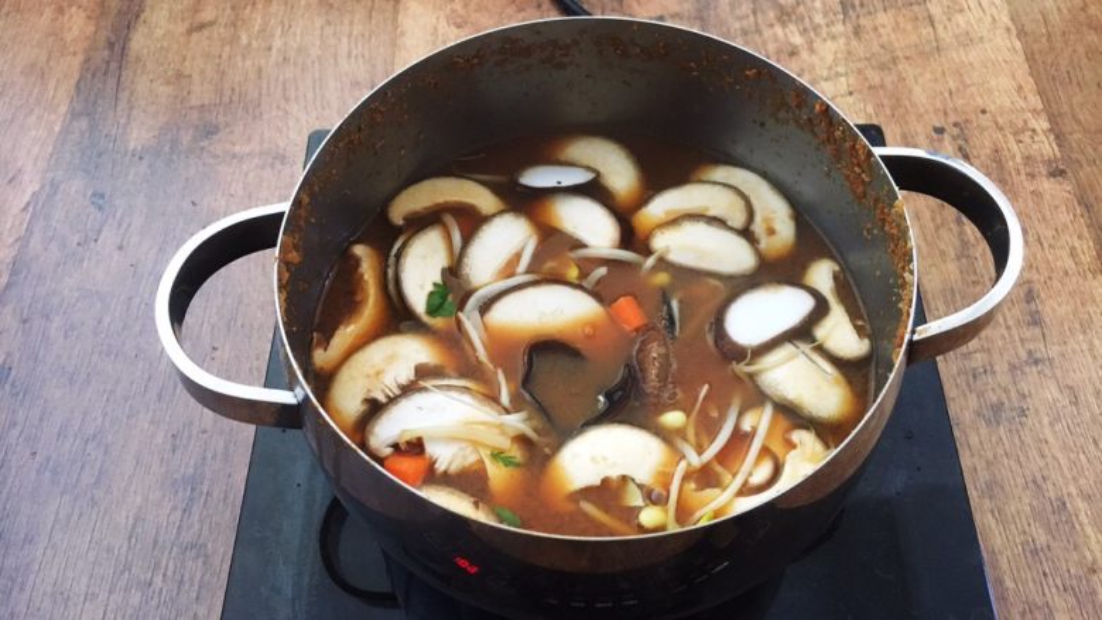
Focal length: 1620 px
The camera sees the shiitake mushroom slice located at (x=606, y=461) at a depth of 59.2 cm.
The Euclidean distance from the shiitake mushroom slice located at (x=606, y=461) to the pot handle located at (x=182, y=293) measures 16.3 cm.
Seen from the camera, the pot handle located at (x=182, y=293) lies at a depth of 56.3 cm.
